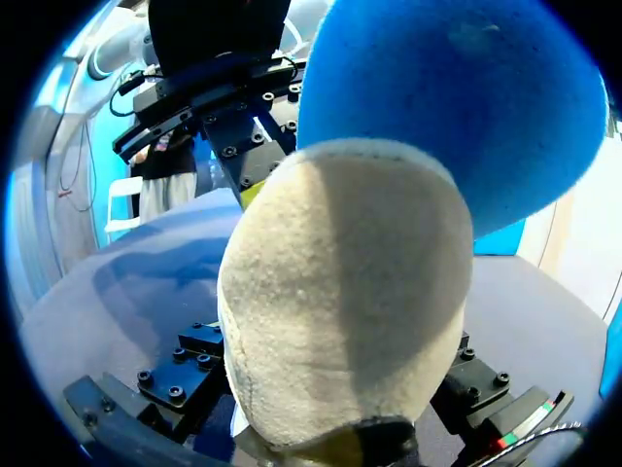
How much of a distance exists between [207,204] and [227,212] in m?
0.115

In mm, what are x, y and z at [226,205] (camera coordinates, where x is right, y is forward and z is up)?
(-261, 496, 90)

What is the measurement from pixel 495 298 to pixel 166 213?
25.91 inches

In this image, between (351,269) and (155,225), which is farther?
(155,225)

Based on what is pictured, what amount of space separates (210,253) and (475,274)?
0.405m

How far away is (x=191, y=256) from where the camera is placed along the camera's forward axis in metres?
0.226

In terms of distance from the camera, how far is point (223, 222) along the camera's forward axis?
36.5 centimetres

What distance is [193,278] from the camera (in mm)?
183

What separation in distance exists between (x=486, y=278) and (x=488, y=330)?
15.1 cm

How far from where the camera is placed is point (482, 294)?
21.3 cm

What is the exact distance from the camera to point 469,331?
148 mm

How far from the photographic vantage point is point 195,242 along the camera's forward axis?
0.264 metres

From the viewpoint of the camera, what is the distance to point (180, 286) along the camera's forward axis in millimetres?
165

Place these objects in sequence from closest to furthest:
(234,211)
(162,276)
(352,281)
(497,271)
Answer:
1. (352,281)
2. (162,276)
3. (497,271)
4. (234,211)

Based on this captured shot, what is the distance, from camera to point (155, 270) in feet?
0.580

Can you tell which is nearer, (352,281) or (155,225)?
(352,281)

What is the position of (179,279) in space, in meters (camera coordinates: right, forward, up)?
(-0.155, 0.175, -0.043)
